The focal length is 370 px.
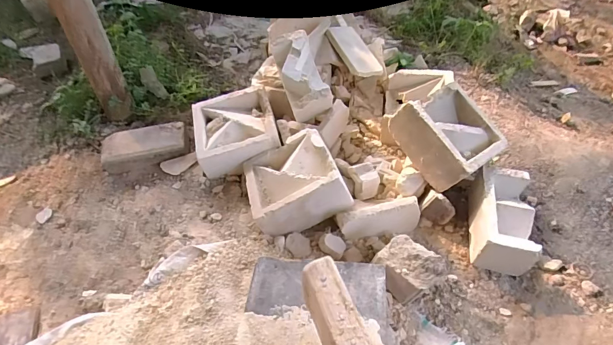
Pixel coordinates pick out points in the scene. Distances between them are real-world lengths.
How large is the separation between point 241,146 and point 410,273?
0.473 m

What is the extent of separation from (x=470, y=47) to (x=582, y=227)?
70.7cm

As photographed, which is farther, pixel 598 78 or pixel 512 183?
pixel 598 78

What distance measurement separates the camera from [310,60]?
3.302 ft

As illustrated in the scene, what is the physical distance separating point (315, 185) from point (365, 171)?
155 millimetres

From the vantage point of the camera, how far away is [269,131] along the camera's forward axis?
888 mm

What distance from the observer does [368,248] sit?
2.585 feet

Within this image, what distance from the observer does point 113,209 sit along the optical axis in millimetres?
903

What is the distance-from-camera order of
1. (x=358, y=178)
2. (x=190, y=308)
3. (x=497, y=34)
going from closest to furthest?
(x=190, y=308) → (x=358, y=178) → (x=497, y=34)

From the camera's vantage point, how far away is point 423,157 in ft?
2.692

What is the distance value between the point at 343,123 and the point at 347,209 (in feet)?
0.933

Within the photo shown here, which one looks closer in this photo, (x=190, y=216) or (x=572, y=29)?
(x=190, y=216)

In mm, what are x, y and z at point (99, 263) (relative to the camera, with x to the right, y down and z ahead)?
(-451, 197, 810)

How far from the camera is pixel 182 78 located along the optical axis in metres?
1.105

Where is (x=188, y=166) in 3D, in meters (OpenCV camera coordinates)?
(-0.304, -0.015, 0.953)

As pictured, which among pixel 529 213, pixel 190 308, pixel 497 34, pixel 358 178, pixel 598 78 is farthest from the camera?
pixel 497 34

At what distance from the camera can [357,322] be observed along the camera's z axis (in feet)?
1.576

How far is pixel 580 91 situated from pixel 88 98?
1.764 m

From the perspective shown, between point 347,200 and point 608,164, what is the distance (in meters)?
0.700

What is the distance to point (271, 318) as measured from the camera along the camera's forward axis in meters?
0.640

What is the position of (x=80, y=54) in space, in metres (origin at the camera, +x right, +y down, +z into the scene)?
(-0.599, -0.312, 0.983)

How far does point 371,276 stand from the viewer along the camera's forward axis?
0.682 meters
